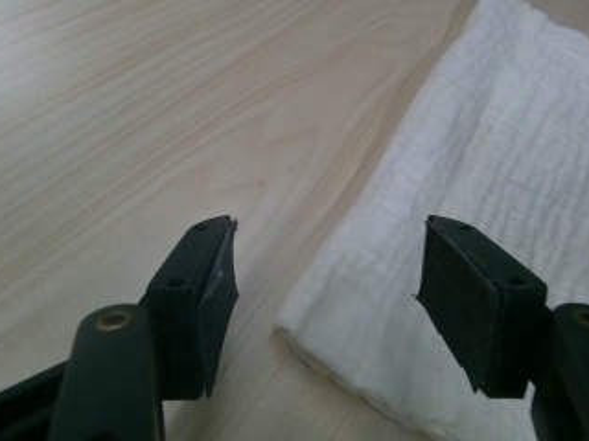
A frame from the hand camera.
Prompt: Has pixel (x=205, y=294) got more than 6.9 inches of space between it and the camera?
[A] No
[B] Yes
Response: A

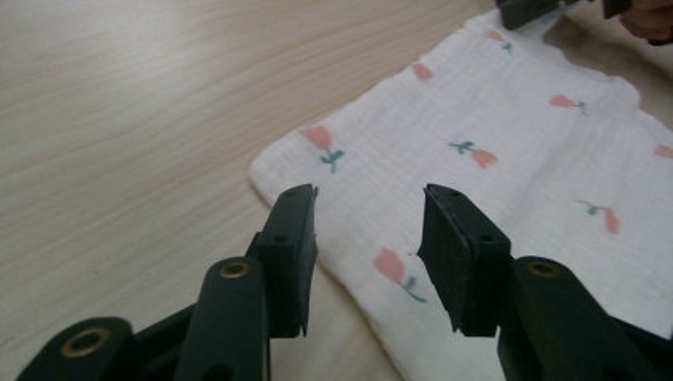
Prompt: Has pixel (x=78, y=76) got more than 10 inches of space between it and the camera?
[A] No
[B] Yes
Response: A

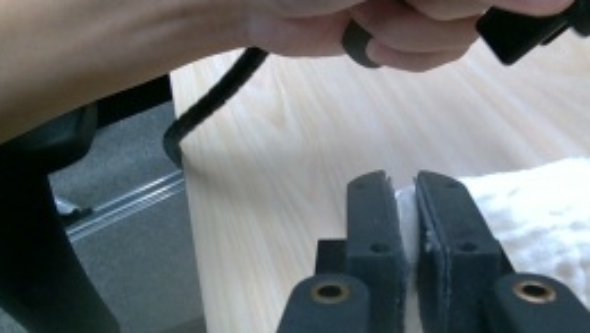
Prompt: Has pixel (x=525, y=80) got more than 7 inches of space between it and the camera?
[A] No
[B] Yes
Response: B

